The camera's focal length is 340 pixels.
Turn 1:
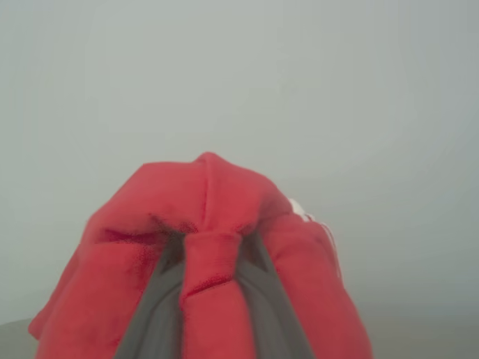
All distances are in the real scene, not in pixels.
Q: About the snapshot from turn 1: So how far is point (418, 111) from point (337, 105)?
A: About 108 mm.
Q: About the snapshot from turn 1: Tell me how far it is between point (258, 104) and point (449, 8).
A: The distance is about 255 mm.
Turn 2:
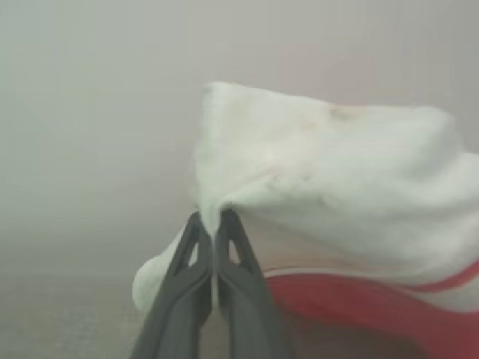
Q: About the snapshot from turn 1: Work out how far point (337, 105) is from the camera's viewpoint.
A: Somewhere near 458 mm.
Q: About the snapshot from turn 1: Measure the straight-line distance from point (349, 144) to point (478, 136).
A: Around 174 mm, point to point.
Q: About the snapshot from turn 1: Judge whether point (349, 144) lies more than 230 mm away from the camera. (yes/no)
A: yes
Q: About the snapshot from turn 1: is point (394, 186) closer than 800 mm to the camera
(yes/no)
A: yes
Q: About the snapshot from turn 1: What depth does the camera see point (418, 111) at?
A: 458 mm, roughly.
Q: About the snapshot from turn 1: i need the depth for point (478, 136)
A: That's 466 mm.
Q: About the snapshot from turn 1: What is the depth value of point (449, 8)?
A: Around 415 mm.
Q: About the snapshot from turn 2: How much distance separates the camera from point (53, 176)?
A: About 351 mm.
